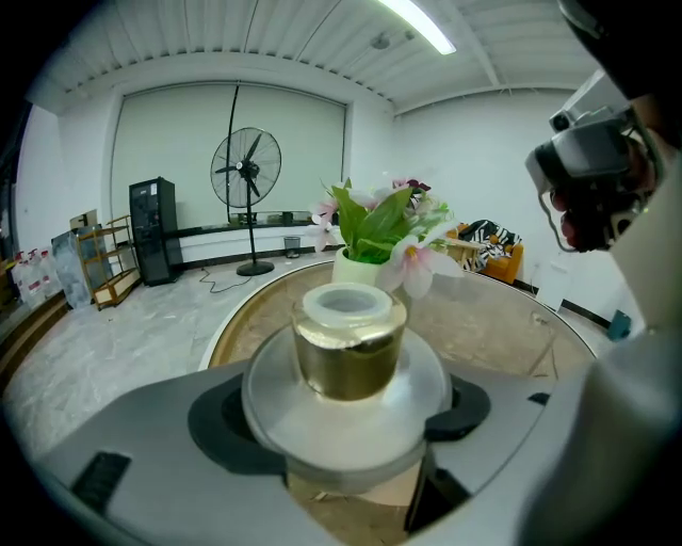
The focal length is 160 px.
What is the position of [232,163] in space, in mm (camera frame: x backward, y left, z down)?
(-1223, 1094, -1092)

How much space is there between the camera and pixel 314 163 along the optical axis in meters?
2.233

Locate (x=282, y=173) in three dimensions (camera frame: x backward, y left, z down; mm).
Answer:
(-2044, 884, -1468)

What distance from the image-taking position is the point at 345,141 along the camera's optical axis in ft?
7.544

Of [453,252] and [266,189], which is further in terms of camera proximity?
[266,189]

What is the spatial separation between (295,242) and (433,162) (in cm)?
259.9

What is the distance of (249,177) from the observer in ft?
4.253

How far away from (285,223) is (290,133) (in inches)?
54.90

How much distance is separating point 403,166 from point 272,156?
2490 millimetres

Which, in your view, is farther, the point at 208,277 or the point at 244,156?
the point at 208,277

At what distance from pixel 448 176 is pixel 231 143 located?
2.912 m

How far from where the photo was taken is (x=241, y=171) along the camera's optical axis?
1227 millimetres

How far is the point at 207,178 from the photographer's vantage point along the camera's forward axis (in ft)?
5.059

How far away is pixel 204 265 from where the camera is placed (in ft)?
5.610

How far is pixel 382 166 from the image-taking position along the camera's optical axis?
2659mm

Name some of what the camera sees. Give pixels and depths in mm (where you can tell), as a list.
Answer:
- orange seat (510, 261)
- low wooden rack (106, 261)
- black cabinet (157, 228)
- tall pedestal fan (247, 169): 1249 mm
- strip light (422, 25)
- wide shaded window (171, 149)

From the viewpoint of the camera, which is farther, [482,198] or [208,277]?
[482,198]

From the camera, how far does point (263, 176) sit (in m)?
1.322
